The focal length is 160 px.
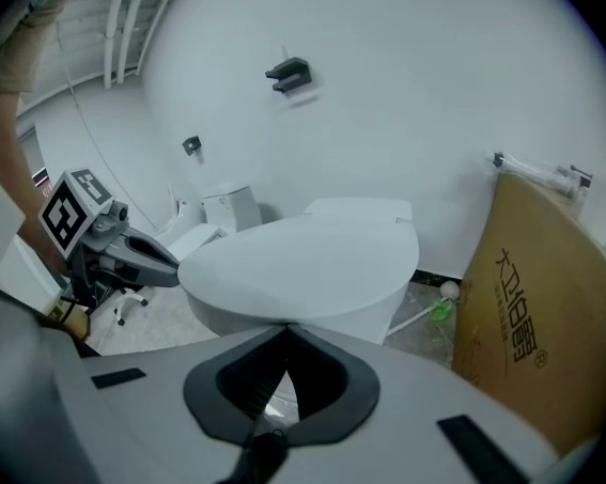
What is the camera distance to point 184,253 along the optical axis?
68.6 cm

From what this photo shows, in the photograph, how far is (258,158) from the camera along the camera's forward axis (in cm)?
94.1

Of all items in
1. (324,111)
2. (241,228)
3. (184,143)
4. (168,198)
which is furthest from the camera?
(168,198)

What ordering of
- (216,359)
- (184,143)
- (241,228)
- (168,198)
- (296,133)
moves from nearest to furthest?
1. (216,359)
2. (296,133)
3. (241,228)
4. (184,143)
5. (168,198)

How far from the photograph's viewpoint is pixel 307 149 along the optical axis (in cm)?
75.3

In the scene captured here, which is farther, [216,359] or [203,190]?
[203,190]

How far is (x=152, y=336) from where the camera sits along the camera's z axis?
756 millimetres

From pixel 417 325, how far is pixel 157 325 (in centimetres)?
162.9

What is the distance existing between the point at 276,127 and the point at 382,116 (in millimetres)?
527

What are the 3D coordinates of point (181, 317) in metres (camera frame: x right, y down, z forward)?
(-0.836, 0.528, 0.876)

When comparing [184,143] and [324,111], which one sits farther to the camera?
[184,143]

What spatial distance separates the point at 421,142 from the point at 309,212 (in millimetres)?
520

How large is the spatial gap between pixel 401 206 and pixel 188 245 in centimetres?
100.7

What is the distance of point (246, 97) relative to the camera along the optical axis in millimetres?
714

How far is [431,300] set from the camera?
2.321ft

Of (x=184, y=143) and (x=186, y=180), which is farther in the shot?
(x=186, y=180)

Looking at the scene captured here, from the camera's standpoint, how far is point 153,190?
1.60 m

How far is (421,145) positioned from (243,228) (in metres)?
0.94

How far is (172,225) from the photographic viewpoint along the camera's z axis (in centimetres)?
133.6

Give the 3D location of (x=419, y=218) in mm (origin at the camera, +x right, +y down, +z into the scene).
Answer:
(528, -108, 655)

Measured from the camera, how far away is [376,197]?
0.72 metres

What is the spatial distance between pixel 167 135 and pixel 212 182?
3.285 feet

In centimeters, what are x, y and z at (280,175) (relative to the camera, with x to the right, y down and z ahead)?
(-13.1, -40.2, 93.4)
